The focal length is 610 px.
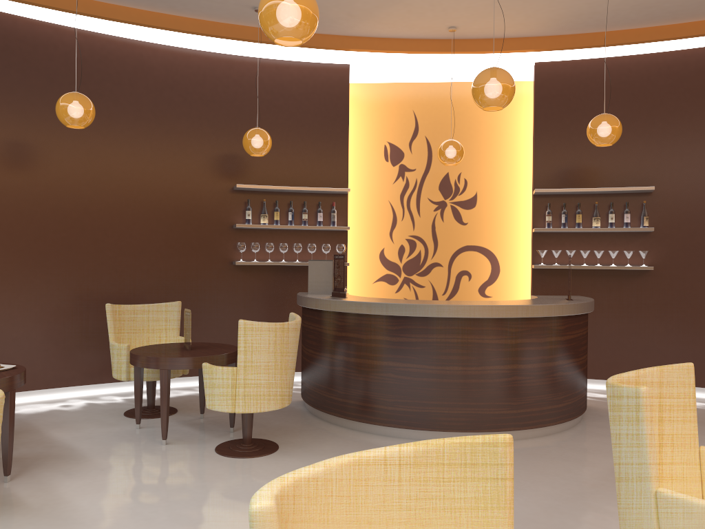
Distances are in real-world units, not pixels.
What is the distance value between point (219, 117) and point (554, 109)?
3893 mm

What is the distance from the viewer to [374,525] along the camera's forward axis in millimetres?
1410

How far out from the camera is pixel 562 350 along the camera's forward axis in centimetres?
512

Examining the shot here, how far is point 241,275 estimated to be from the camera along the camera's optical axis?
7113 mm

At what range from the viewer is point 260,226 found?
6.92 metres

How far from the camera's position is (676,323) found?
6.74 meters

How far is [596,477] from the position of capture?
409 cm

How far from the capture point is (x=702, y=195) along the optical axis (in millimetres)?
6634

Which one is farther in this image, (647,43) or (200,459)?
(647,43)

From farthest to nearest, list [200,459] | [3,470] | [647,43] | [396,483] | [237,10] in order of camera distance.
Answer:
1. [647,43]
2. [237,10]
3. [200,459]
4. [3,470]
5. [396,483]

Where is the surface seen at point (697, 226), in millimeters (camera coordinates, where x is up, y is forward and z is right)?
(416, 6654, 3763)

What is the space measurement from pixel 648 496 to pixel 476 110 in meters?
6.58

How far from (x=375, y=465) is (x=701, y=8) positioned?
258 inches

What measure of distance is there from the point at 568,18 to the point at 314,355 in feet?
14.3

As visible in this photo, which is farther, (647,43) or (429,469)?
(647,43)

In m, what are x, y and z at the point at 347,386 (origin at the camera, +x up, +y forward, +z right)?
(-1.03, 5.18, -0.04)

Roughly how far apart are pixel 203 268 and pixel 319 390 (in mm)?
2306

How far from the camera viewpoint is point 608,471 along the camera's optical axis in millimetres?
4218

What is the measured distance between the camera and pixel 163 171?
676 cm

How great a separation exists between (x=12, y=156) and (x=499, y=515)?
6.06 meters

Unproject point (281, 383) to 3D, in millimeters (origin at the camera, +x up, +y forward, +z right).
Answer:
(-862, 4431, -512)

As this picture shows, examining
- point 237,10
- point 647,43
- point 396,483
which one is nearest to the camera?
point 396,483

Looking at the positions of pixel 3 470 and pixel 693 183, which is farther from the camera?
pixel 693 183
